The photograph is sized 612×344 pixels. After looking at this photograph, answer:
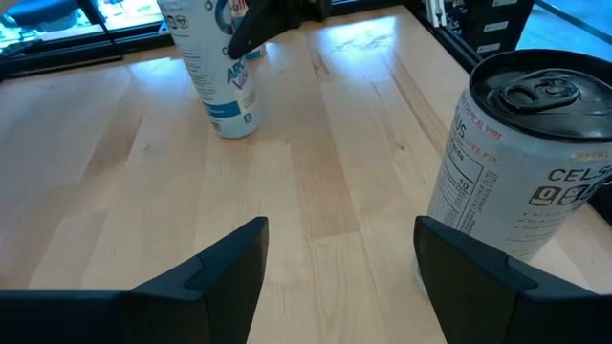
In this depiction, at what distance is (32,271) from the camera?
10.35 inches

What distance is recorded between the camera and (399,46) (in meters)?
0.449

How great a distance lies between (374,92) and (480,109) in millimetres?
284

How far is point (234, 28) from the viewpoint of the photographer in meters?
0.277

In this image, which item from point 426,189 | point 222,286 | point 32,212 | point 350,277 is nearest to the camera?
point 222,286

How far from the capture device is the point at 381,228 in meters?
0.253

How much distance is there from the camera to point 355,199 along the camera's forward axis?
0.906ft

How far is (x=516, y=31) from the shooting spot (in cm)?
59.0

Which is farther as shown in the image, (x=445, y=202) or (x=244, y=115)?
(x=244, y=115)

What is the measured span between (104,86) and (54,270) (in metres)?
0.315

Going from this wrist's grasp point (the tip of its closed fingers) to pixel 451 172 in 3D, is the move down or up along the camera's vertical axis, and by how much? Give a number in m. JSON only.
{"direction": "up", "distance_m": 0.020}

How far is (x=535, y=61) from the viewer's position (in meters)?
0.123

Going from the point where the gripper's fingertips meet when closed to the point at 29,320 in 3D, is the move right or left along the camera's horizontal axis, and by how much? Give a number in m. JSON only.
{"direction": "left", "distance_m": 0.043}

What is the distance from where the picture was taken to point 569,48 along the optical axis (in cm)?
182.3

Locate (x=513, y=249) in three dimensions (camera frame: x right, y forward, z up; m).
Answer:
(0.090, 0.136, -0.033)

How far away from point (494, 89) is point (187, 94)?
399 mm

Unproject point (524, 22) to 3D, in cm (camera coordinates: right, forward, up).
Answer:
(40.6, 57.7, 28.8)

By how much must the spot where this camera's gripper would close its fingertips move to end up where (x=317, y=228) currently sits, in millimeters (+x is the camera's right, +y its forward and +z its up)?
(-3, 150, -26)

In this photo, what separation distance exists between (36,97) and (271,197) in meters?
0.445

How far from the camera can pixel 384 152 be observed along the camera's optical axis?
31.0 cm

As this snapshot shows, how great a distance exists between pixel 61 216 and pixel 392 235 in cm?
31.5

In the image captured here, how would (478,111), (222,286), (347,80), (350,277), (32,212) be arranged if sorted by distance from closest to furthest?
(222,286) → (478,111) → (350,277) → (32,212) → (347,80)

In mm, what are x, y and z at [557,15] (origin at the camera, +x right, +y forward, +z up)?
(1714, 2109, 1099)

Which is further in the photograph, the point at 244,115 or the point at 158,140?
the point at 158,140

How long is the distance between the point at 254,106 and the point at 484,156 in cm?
26.6

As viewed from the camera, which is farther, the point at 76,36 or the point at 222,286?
the point at 76,36

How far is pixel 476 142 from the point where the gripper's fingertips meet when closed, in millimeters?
60
